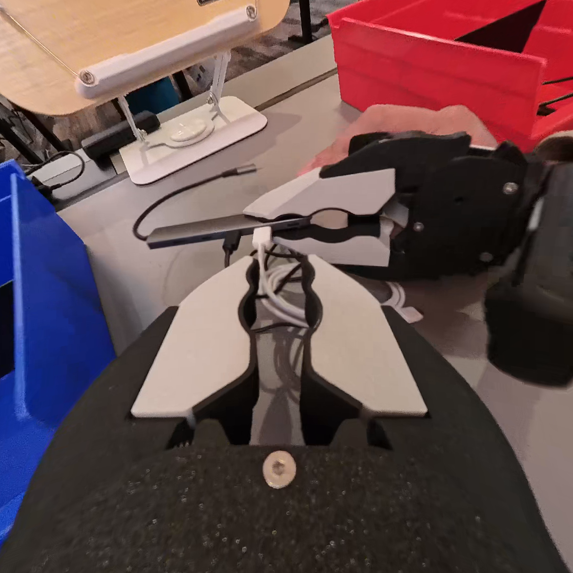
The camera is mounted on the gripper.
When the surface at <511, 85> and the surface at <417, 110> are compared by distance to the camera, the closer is the surface at <417, 110>.
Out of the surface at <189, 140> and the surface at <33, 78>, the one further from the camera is the surface at <189, 140>.
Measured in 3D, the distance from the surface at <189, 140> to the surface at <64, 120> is 3141 millimeters.
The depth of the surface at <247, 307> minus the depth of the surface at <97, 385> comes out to 30 millimeters.
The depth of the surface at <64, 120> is 2502 millimeters.
